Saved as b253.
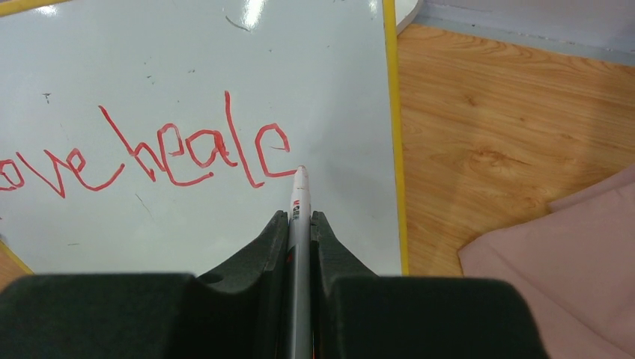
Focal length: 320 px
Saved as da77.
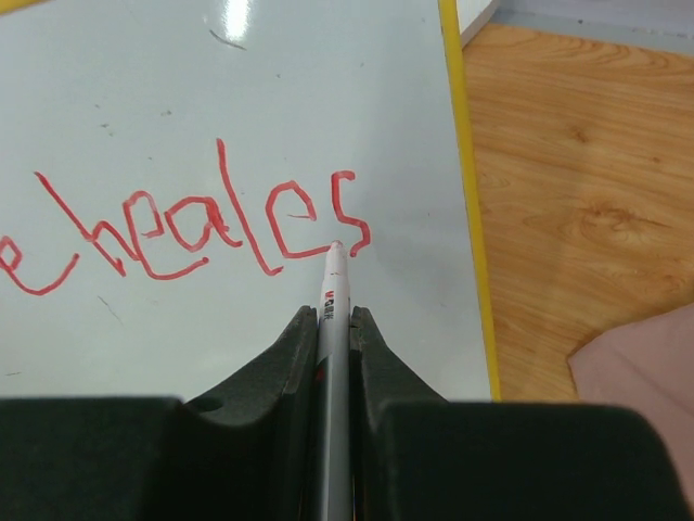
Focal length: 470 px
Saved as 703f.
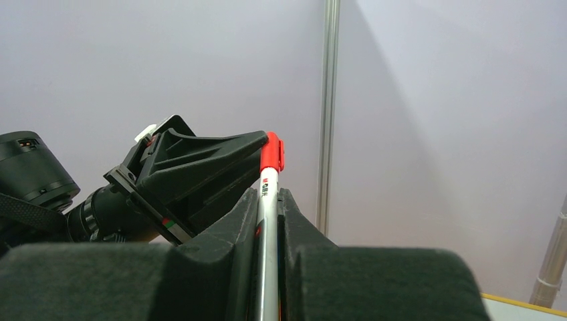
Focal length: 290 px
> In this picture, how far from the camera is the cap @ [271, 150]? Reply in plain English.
Maybe 0.175 m.
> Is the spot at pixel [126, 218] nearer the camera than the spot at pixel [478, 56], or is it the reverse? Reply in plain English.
It looks like the spot at pixel [126, 218] is nearer.
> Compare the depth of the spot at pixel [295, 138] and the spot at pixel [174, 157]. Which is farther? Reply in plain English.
It would be the spot at pixel [295, 138].
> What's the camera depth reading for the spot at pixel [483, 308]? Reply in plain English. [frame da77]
The camera is 0.230 m from the spot at pixel [483, 308].
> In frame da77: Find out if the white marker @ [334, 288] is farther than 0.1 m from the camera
Yes.
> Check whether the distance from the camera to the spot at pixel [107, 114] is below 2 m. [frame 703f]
Yes.
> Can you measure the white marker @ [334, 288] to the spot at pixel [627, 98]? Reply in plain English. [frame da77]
Looks like 0.330 m.
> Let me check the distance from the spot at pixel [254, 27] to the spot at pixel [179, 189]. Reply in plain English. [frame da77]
Approximately 0.075 m.
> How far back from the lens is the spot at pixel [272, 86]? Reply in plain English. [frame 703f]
I'd say 0.797 m.
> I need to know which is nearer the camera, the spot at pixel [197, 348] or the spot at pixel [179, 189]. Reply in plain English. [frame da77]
The spot at pixel [179, 189], I think.
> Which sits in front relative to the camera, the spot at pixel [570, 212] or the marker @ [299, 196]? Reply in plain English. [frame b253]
Going with the marker @ [299, 196].
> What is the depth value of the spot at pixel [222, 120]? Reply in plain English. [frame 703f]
0.755 m, roughly.
